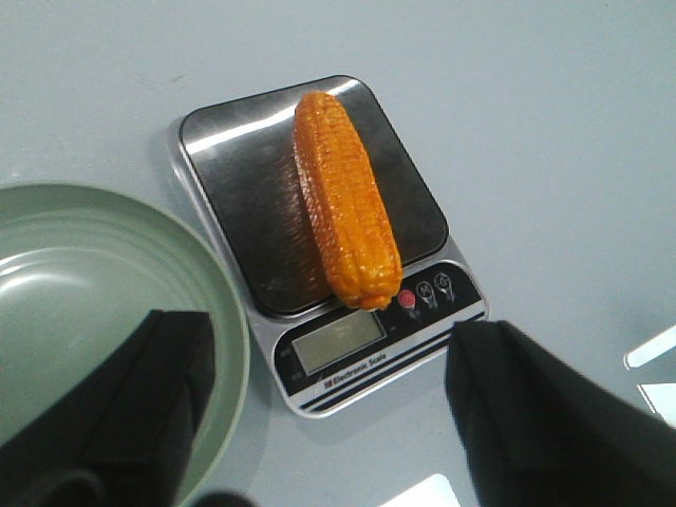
Prompt: Range to the point at (634,80)?
Response: 50.4 cm, roughly.

Prompt: Range to the point at (428,17)?
Response: 46.3 cm, roughly.

Prompt: Range to the point at (387,165)?
Response: 34.0 cm, roughly.

Prompt: Range to the point at (476,421)?
Response: 9.2 cm, roughly.

Prompt: Range to the point at (654,402)?
Response: 36.6 cm, roughly.

Prompt: Range to the point at (482,179)?
Response: 40.7 cm, roughly.

Prompt: Compute the depth of the point at (282,470) in camera coordinates.
Response: It's 28.9 cm away.

Prompt: Report the point-to-point distance between the point at (282,470) and the point at (482,179).
Response: Approximately 25.4 cm.

